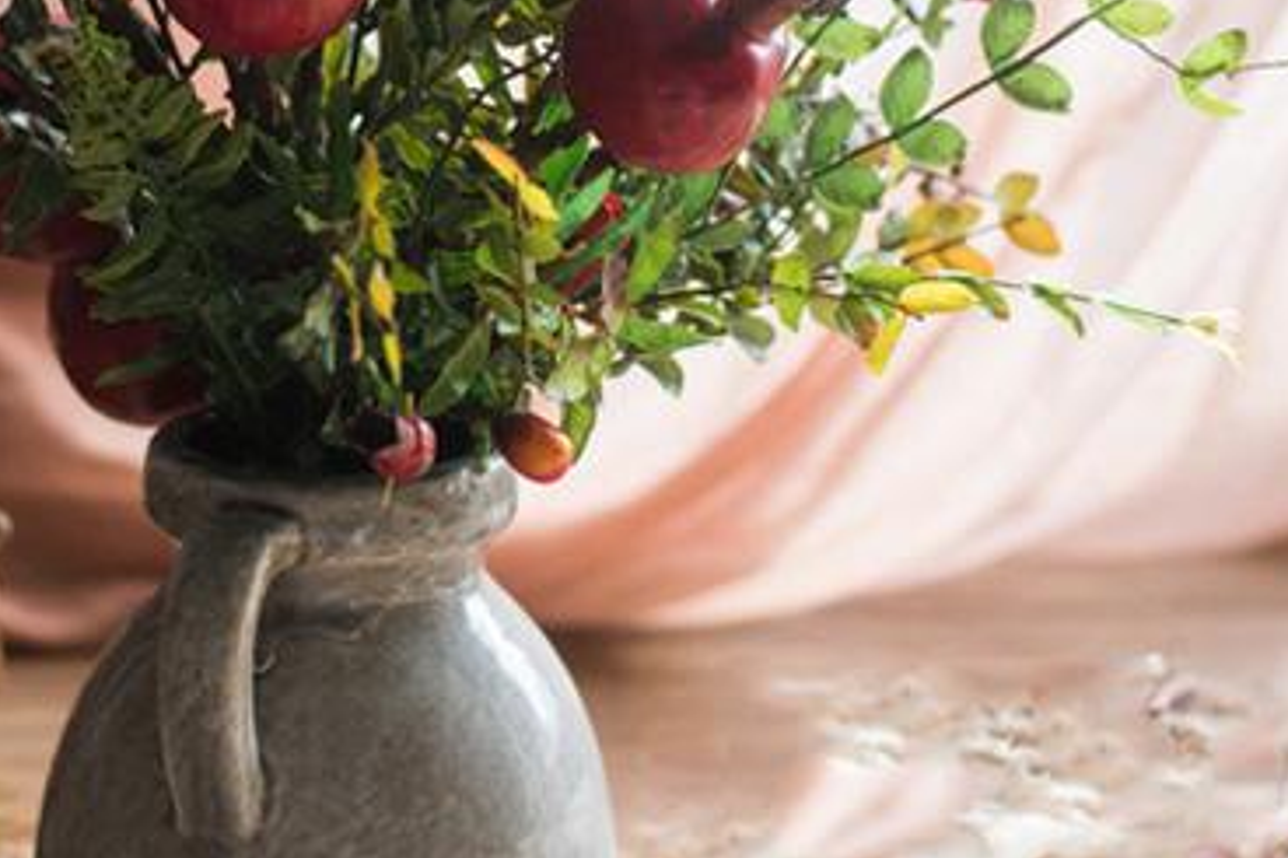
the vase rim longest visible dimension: 7 cm
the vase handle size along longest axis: 7 cm
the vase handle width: 2 cm
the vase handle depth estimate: 114 cm
